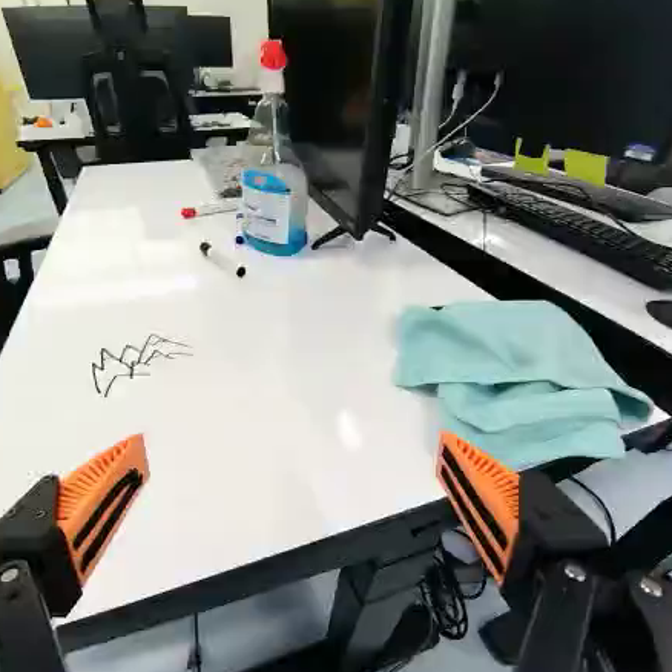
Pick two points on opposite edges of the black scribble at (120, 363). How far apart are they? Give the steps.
Actual size ≈ 8.7 cm
Edge pixels: (93, 378), (169, 339)
Size in the image = √((169 − 93)² + (378 − 339)²) = 85 px
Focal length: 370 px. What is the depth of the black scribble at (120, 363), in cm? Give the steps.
Depth = focal length × actual size / size in the image = 370 × 8.7 / 85 = 37.9 cm
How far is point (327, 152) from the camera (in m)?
0.588
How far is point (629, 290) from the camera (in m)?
0.499
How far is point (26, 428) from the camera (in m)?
0.308
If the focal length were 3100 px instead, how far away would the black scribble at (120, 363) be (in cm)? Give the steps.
Depth = focal length × actual size / size in the image = 3100 × 8.7 / 85 = 317.3 cm
